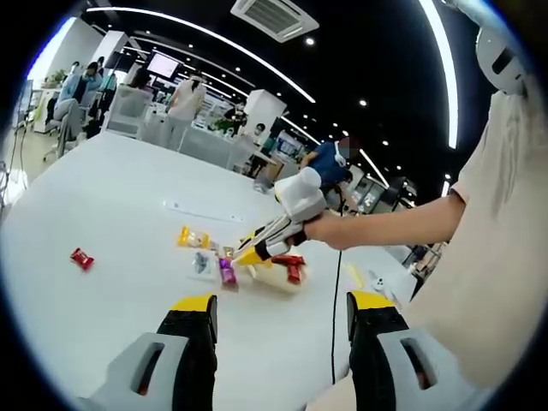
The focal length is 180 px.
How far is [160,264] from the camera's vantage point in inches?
10.84

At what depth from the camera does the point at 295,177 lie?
0.280 meters

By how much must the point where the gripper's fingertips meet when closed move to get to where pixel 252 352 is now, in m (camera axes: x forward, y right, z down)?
(0.097, -0.039, 0.174)

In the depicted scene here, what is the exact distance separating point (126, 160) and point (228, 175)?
591 mm

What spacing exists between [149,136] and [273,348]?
2629 millimetres

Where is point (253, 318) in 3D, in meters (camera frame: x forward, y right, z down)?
(0.288, -0.047, 0.198)

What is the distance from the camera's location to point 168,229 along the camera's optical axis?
0.367 meters

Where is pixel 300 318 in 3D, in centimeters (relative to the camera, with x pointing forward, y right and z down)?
(34.4, 4.7, 23.4)

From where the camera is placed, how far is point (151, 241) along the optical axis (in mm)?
302

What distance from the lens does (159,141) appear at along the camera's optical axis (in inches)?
77.53

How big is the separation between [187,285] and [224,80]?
6.439 m

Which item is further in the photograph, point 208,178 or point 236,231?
point 208,178

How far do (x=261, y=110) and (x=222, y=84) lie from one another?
1811 mm

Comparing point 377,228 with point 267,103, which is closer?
point 377,228

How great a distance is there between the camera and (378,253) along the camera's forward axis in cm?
128.9

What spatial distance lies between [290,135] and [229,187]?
494.6cm

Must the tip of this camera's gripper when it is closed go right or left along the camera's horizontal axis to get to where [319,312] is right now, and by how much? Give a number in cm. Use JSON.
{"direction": "right", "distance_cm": 10.4}

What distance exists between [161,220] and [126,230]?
0.105 m

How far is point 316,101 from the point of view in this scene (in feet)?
12.990

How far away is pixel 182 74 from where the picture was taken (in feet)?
13.375

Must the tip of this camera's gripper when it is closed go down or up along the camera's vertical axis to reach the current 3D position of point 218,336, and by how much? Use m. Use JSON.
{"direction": "down", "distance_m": 0.145}

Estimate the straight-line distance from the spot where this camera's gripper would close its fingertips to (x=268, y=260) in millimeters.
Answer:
353

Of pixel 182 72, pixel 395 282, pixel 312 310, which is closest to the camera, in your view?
pixel 312 310

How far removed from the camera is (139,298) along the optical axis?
7.54 inches

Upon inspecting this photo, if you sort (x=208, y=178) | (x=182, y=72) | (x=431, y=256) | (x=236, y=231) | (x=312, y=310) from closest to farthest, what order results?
1. (x=312, y=310)
2. (x=236, y=231)
3. (x=208, y=178)
4. (x=431, y=256)
5. (x=182, y=72)

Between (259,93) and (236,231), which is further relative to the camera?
(259,93)

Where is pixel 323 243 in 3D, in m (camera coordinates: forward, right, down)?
(0.835, 0.212, 0.157)
